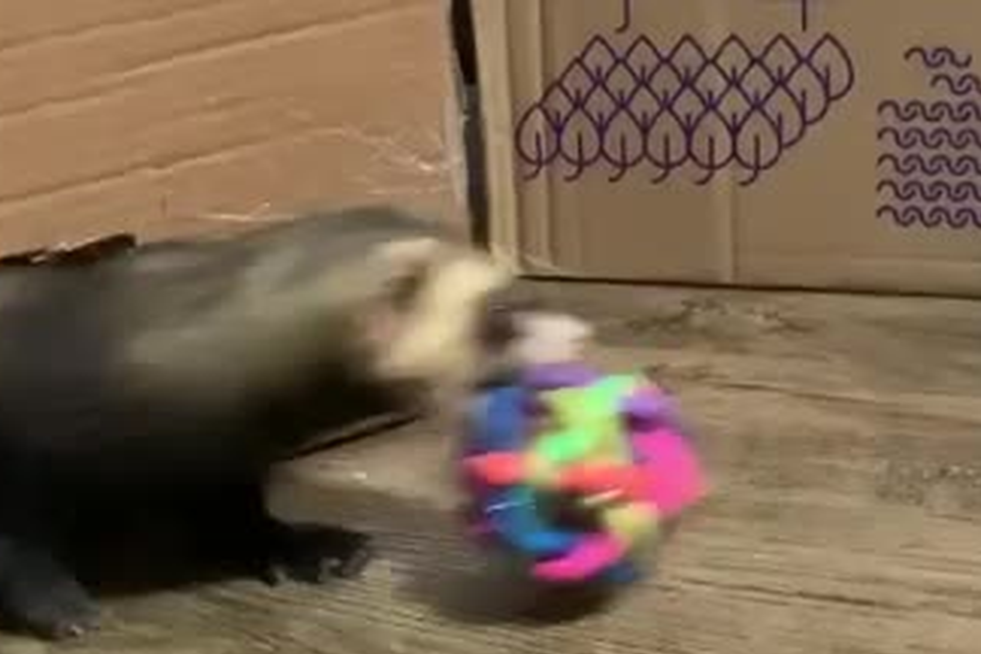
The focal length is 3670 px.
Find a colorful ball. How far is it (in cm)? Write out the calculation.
Position in the image: (576, 470)
Edges: (464, 458), (703, 485)
Span in pixels = sqrt((703 - 464)^2 + (485 - 458)^2) = 241 px
Real span ≈ 7.7 cm
Distance = focal length * real span / span in pixels = 3670 * 7.7 / 241 = 117.3 cm
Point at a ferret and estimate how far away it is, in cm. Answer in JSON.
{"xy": [174, 389], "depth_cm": 117.3}
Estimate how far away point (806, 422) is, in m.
1.328
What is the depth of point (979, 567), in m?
1.213
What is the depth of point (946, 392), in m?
1.338
